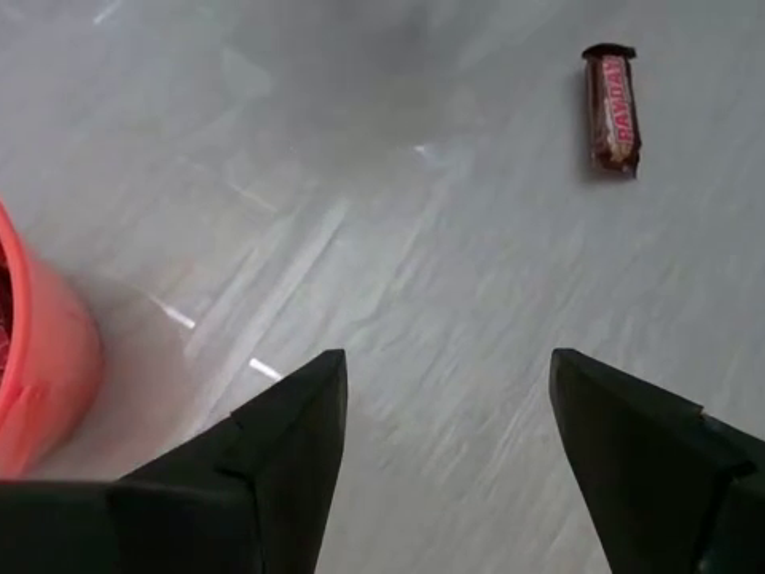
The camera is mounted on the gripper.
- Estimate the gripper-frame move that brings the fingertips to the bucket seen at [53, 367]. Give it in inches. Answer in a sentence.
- The fingertips will meet the bucket seen at [53, 367] after a gripper-frame move of 5.0 inches left, 1.0 inches down and 2.2 inches forward.
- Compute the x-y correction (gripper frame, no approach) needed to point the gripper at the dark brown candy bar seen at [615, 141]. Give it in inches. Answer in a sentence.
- The sideways and vertical offset from the gripper's axis to the dark brown candy bar seen at [615, 141] is 4.8 inches right and 1.4 inches up.
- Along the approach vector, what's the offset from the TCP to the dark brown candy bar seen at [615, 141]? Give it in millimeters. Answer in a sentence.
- Counting only the direction the gripper points, the dark brown candy bar seen at [615, 141] is ahead of the jaw tips by 240 millimeters.
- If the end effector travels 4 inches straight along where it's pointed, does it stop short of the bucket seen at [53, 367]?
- Nope.
